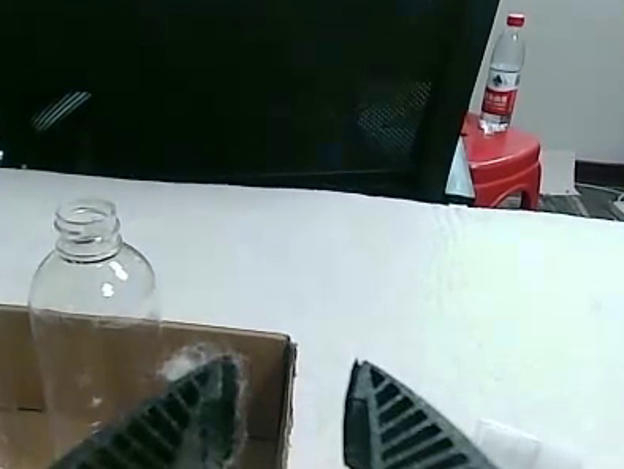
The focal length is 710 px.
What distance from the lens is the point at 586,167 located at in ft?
7.861

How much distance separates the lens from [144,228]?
44.4 centimetres

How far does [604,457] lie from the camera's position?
11.92 inches

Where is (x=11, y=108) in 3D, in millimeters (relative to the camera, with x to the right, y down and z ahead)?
(-291, -122, 689)

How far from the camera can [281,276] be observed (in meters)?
0.407

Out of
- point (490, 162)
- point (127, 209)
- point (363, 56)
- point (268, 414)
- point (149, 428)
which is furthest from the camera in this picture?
point (490, 162)

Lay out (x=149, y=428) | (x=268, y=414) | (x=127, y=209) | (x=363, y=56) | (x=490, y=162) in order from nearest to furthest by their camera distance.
1. (x=149, y=428)
2. (x=268, y=414)
3. (x=127, y=209)
4. (x=363, y=56)
5. (x=490, y=162)

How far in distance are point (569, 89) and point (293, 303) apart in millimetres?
2105

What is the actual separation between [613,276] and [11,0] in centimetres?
53.1

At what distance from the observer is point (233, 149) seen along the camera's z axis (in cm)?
70.2

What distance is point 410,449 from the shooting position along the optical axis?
111mm

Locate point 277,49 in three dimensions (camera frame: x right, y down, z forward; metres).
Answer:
(-0.030, -0.162, 0.637)

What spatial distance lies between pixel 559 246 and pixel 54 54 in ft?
1.539

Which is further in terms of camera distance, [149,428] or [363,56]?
[363,56]

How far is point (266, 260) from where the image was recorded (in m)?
0.420

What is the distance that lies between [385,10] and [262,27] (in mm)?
106

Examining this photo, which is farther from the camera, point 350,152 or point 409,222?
point 350,152

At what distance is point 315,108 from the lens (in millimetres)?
673

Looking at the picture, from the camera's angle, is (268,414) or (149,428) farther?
(268,414)

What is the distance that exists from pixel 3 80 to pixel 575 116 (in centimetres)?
200.8

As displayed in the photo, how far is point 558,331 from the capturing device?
37.8cm

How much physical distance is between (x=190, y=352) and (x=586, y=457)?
17.1 centimetres

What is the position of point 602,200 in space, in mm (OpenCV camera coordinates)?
(905, -104, 2286)
